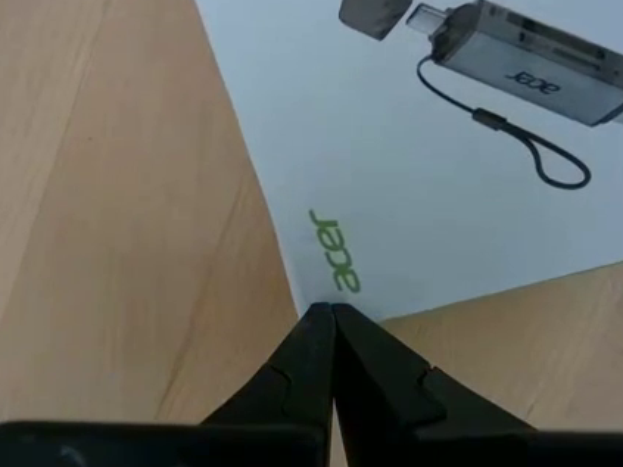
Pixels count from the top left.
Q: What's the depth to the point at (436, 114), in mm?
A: 97
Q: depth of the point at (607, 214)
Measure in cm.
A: 10.3
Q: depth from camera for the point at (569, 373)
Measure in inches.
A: 4.6
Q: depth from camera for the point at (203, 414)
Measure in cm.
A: 11.5
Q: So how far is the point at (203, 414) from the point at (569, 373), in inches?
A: 3.5
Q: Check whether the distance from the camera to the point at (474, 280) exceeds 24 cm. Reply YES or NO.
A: NO.
